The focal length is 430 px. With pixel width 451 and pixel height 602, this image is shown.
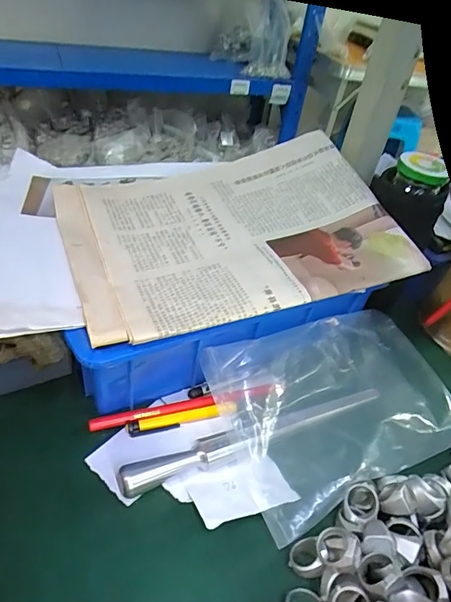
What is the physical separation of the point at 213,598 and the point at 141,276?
0.219 meters

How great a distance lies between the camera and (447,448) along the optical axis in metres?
0.346

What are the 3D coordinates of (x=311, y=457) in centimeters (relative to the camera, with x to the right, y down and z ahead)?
(6.6, 12.0, 32.9)

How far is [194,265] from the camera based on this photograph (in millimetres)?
337

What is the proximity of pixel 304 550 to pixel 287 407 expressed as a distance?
0.102 metres

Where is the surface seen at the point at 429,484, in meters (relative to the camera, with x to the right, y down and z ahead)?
(0.147, 0.132, 0.311)

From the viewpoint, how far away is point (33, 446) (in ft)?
1.056

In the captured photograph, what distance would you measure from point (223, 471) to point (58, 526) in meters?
0.118

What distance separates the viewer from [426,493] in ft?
0.979

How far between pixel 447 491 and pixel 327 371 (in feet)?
0.403

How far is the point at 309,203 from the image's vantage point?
1.303 feet

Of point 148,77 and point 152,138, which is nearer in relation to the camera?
point 152,138

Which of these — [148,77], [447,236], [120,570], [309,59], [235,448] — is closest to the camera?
[120,570]

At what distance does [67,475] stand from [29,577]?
63mm

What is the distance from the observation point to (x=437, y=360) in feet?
1.485

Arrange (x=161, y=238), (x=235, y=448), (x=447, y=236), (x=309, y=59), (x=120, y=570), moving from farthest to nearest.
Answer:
(x=309, y=59), (x=447, y=236), (x=161, y=238), (x=235, y=448), (x=120, y=570)

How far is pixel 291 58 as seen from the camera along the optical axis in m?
1.458

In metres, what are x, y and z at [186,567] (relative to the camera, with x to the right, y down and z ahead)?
(-0.025, 0.170, 0.275)

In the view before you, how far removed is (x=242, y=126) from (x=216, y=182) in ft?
4.670

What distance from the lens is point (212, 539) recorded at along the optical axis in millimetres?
288

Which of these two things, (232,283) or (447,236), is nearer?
(232,283)

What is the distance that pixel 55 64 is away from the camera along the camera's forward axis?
5.384 ft

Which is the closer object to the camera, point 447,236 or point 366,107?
point 366,107
